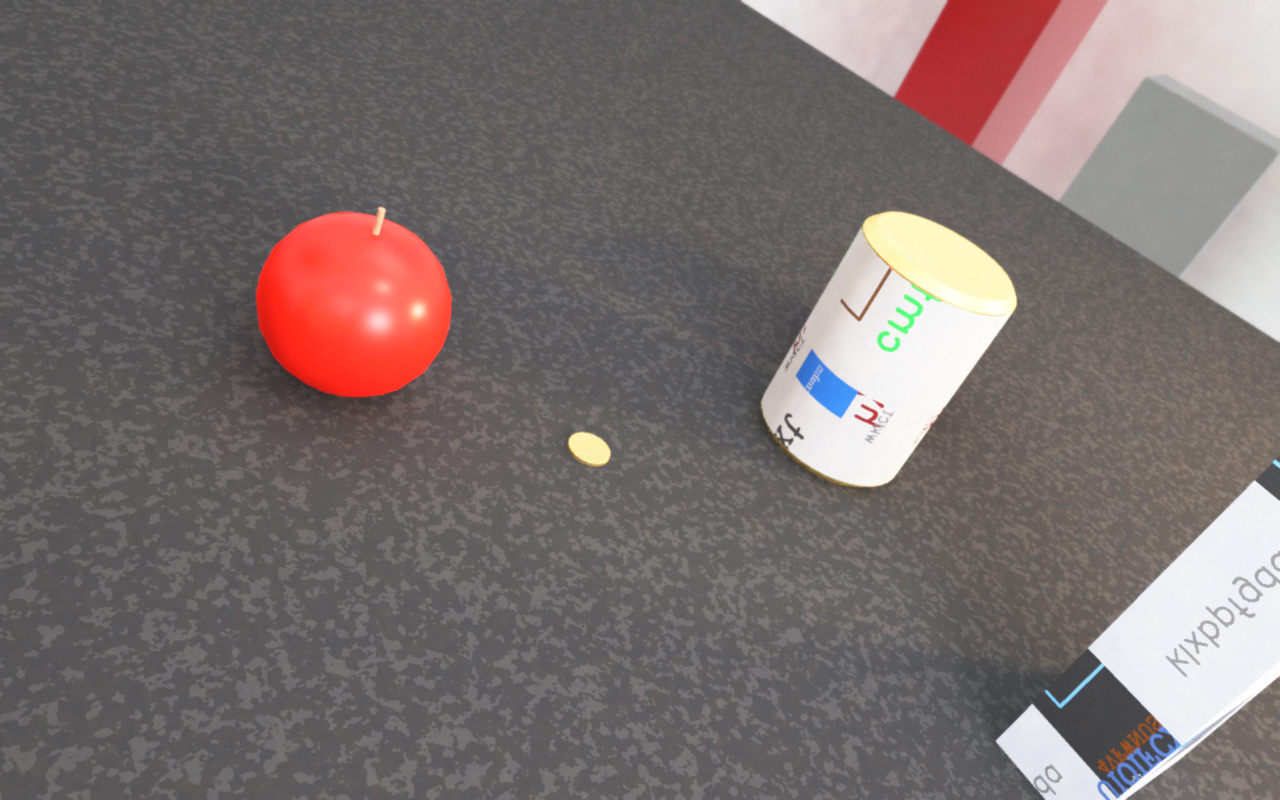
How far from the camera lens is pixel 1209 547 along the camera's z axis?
32.3cm

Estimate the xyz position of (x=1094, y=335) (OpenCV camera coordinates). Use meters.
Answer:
(0.335, -0.048, 0.761)

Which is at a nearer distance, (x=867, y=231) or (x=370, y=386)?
(x=370, y=386)

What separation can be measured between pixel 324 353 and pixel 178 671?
0.120 meters

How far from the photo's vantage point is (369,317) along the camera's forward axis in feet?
1.177

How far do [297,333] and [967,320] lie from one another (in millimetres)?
262

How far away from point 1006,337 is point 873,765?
1.353ft

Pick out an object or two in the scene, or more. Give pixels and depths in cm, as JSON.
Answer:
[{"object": "can", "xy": [885, 349], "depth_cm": 43.7}]

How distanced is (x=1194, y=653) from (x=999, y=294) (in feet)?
0.545

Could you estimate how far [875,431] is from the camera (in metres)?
0.458

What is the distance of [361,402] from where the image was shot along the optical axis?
0.399m

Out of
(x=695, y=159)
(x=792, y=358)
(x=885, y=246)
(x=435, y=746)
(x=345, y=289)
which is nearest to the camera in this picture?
(x=435, y=746)

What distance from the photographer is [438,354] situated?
44.1 centimetres

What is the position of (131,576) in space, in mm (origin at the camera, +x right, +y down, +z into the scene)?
(-149, 52, 303)

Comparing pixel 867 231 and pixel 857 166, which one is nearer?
pixel 867 231

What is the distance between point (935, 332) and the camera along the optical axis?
0.427 m

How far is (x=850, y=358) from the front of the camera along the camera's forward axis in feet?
1.465

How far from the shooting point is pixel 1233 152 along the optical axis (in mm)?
2727
